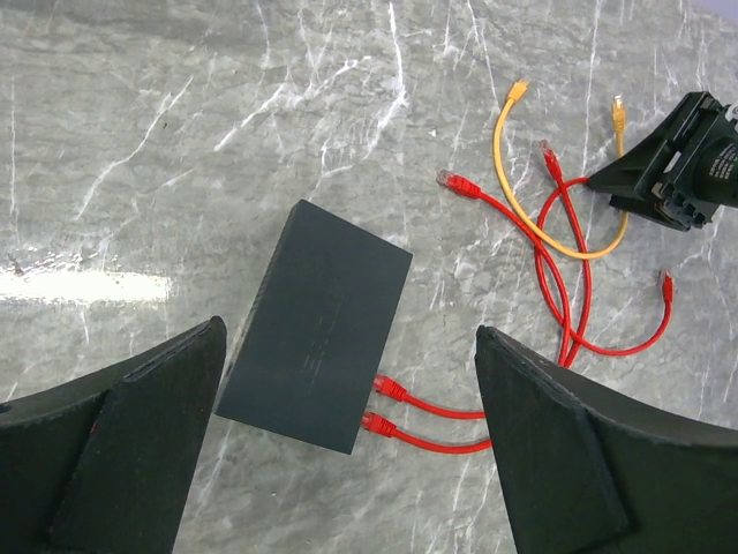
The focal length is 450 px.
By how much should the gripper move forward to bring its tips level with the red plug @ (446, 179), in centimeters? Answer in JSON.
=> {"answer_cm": 24.6}
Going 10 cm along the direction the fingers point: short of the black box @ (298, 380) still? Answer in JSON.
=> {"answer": false}
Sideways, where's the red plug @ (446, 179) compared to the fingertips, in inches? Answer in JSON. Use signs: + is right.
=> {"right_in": 2.9}
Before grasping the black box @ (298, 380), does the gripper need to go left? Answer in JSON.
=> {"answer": true}
